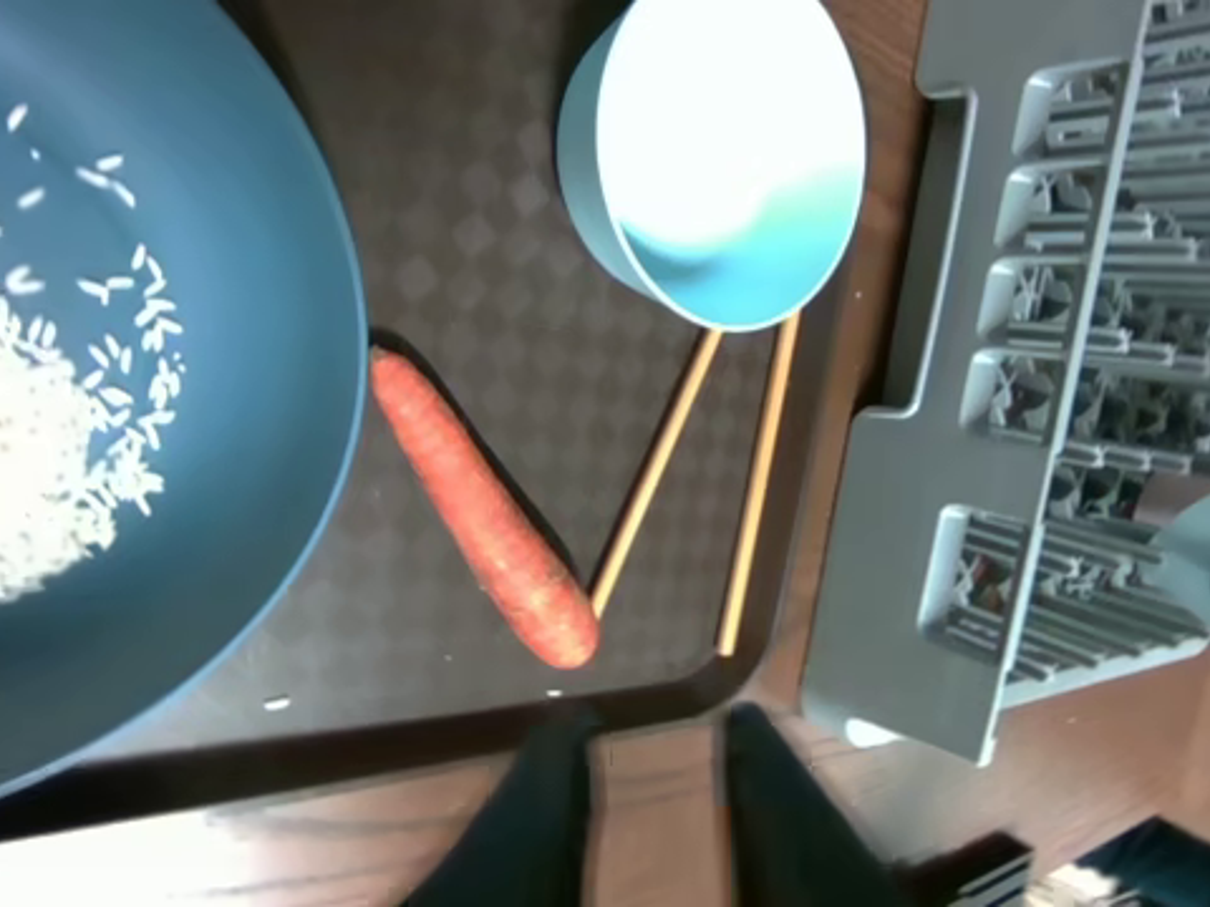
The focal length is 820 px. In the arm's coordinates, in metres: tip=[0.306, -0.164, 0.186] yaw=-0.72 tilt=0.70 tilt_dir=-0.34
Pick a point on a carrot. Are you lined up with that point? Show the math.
Carrot: at (480, 512)
Spot straight below the gripper: (290, 481)
Error right in the picture ≈ 0.062 m
Error up in the picture ≈ -0.023 m
Picture right, in the arm's axes = (cos(yaw), sin(yaw)) = (cos(-0.72), sin(-0.72)) = (0.752, -0.659)
Picture up, in the arm's axes = (-sin(yaw), cos(yaw)) = (0.659, 0.752)
Move = error right · picture right + error up · picture up = 0.062 · (0.752, -0.659) + (-0.023) · (0.659, 0.752) = (0.031, -0.058) m
Target = tip + move = (0.306, -0.164) + (0.031, -0.058) = (0.337, -0.222) m
Distance to move = √(0.031² + (-0.058)²) = 0.066 m
Lined up (within 0.02 m)? 0.066 ≥ 0.02, so no
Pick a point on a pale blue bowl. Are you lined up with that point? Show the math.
Pale blue bowl: at (714, 157)
Spot straight below the gripper: (290, 481)
Error right in the picture ≈ 0.170 m
Error up in the picture ≈ 0.099 m
Picture right, in the arm's axes = (cos(yaw), sin(yaw)) = (cos(-0.72), sin(-0.72)) = (0.752, -0.659)
Picture up, in the arm's axes = (-sin(yaw), cos(yaw)) = (0.659, 0.752)
Move = error right · picture right + error up · picture up = 0.170 · (0.752, -0.659) + 0.099 · (0.659, 0.752) = (0.193, -0.038) m
Target = tip + move = (0.306, -0.164) + (0.193, -0.038) = (0.499, -0.202) m
Distance to move = √(0.193² + (-0.038)²) = 0.197 m
Lined up (within 0.02 m)? 0.197 ≥ 0.02, so no
